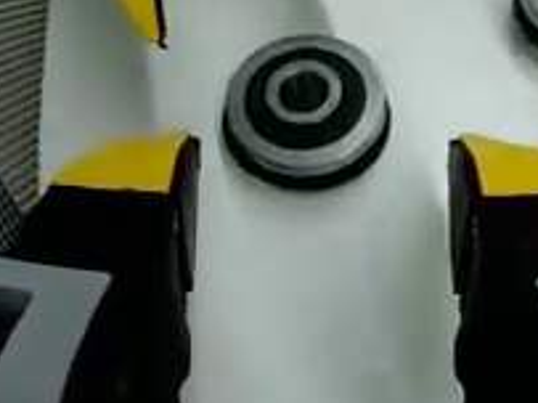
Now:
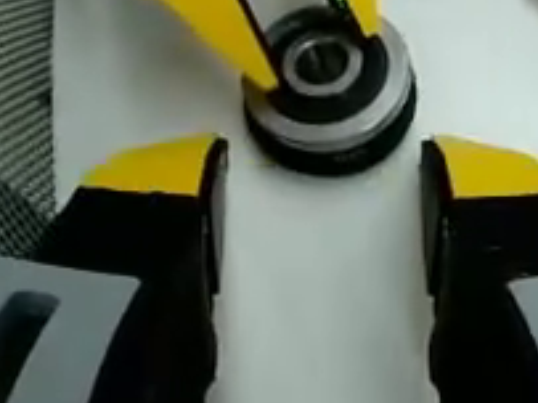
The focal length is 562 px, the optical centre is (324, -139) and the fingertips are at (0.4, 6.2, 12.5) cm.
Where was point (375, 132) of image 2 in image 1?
[349, 160]
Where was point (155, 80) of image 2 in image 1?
[145, 91]
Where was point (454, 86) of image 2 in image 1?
[431, 123]
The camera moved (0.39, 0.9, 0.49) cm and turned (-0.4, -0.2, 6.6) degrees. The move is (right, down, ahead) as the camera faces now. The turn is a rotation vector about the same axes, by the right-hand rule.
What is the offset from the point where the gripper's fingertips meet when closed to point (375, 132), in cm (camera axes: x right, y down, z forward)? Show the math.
Match in image 1: (349, 160)
Lens distortion: too large to triangulate
Depth by eye ~ 11.7 cm
Right of the camera ~ 1.2 cm
Down from the camera ~ 6.2 cm
Offset = (right, down, depth) - fingertips = (1.2, 6.2, 11.7) - (0.4, 6.2, 12.5) = (0.8, 0.0, -0.8) cm
Between the fingers? yes
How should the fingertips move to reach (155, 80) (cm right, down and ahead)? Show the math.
Match in image 1: (145, 91)
Lens distortion: too large to triangulate
Depth by eye ~ 15.1 cm
Right of the camera ~ -5.0 cm
Down from the camera ~ 6.5 cm
Offset = (right, down, depth) - fingertips = (-5.0, 6.5, 15.1) - (0.4, 6.2, 12.5) = (-5.4, 0.3, 2.6) cm
Between the fingers? no
